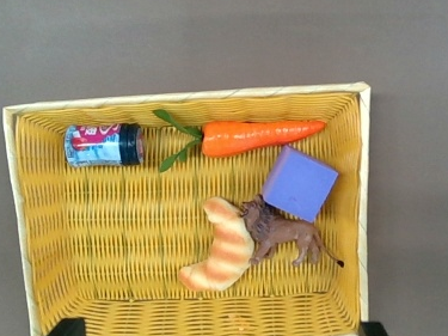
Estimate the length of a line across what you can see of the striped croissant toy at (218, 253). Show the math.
Physical size: about 10.5 cm
Opposite edges: (206, 290), (236, 206)
Apparent size = sqrt((236 - 206)^2 + (290 - 206)^2) = 89 px
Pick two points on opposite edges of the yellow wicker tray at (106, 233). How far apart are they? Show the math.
Physical size: about 38.5 cm
Opposite edges: (19, 234), (366, 212)
Apparent size = sqrt((366 - 19)^2 + (234 - 212)^2) = 348 px
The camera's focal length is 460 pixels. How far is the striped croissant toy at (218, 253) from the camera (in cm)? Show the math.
Depth = focal length * physical size / apparent size = 460 * 10.5 / 89 = 54.3 cm
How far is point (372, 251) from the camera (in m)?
0.572
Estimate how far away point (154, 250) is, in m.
0.571
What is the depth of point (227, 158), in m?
0.555
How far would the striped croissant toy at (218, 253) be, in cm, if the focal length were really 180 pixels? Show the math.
Depth = focal length * physical size / apparent size = 180 * 10.5 / 89 = 21.2 cm
